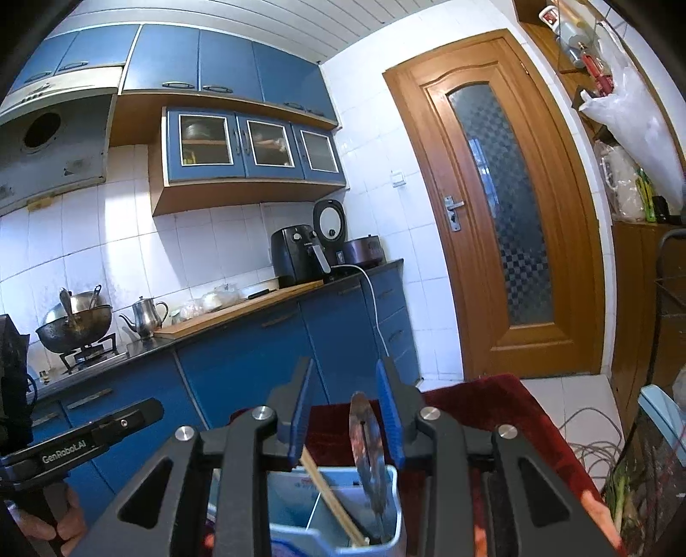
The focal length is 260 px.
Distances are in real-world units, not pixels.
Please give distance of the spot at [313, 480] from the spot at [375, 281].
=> 115.9 cm
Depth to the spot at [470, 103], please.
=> 95.2 cm
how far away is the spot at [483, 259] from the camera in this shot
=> 117.6 cm
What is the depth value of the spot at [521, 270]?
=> 107.5 cm
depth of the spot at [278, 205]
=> 149.9 cm
